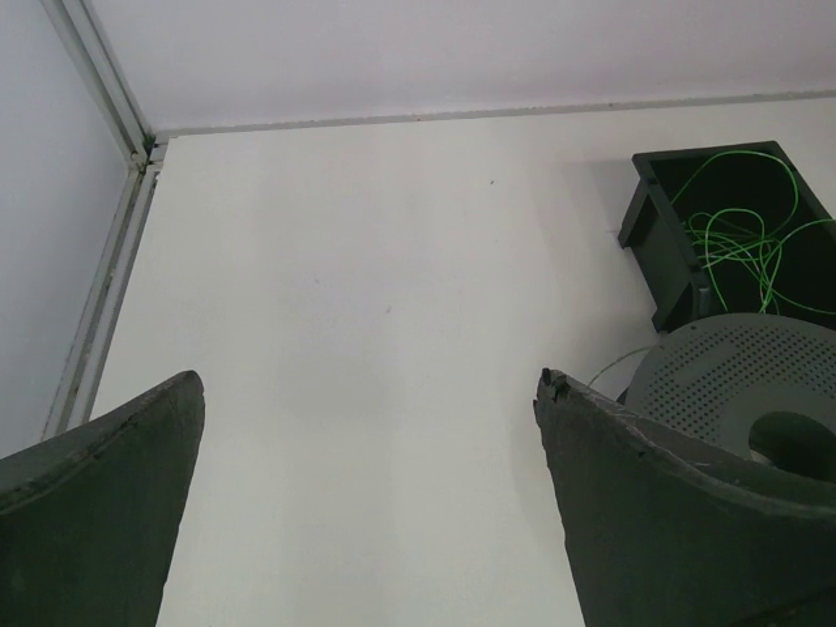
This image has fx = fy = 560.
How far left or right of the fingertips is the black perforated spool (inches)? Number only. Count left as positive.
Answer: -9.5
